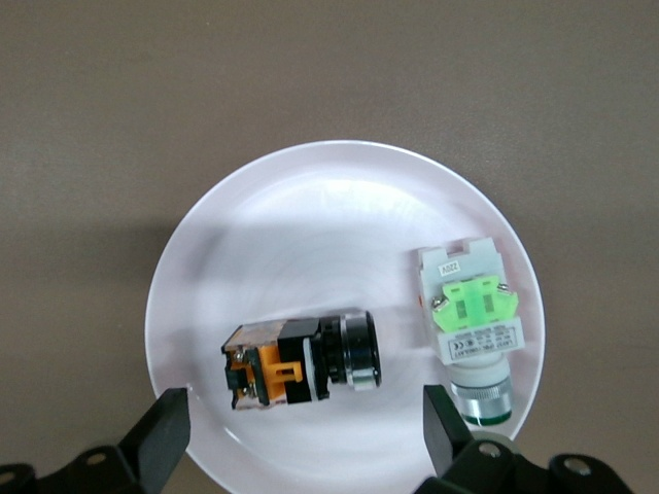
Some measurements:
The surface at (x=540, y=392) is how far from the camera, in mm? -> 203 millimetres
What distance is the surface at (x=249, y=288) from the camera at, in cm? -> 19.7 centimetres
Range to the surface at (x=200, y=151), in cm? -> 19.4 centimetres
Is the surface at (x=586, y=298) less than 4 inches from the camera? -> No
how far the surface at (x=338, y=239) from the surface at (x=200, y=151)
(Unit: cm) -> 8.0 centimetres
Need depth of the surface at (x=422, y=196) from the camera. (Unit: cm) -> 18.6 centimetres
